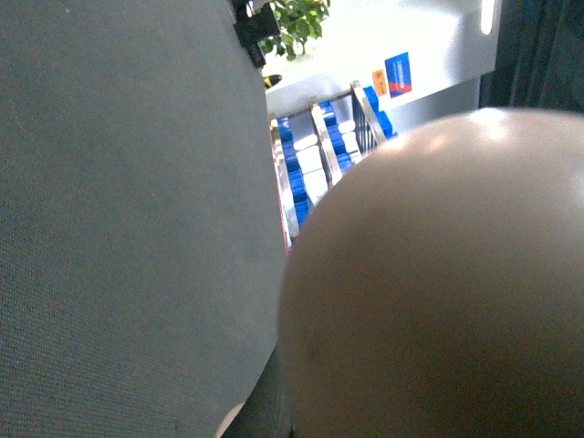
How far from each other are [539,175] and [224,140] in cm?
66.9

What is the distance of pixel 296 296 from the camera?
0.08 meters

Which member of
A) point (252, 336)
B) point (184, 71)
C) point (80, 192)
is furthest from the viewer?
point (184, 71)

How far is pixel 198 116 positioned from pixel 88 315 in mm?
418

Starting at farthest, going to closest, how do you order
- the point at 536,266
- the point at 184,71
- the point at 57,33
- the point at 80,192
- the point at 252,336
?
the point at 184,71, the point at 252,336, the point at 57,33, the point at 80,192, the point at 536,266

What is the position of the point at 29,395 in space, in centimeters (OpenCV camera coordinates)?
(-14.6, 9.2, 19.5)

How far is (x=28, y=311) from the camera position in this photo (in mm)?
209

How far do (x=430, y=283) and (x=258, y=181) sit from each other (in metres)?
0.78

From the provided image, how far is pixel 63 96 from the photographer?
0.966 ft

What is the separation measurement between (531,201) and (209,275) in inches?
16.29

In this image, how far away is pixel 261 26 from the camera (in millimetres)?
1174

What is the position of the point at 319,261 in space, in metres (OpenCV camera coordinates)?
(0.004, 0.008, 0.077)

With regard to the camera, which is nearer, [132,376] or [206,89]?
[132,376]

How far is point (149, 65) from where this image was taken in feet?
1.55

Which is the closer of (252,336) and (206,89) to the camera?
(252,336)

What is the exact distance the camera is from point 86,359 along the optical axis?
23.6 cm

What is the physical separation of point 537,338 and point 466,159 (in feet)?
0.11

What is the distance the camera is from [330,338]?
7.1 cm

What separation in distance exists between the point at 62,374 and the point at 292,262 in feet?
0.69

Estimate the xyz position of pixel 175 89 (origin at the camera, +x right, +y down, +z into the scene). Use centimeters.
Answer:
(-18.2, -19.9, 53.2)

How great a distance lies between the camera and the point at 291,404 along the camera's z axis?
3.18 inches

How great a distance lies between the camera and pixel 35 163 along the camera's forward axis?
246 mm
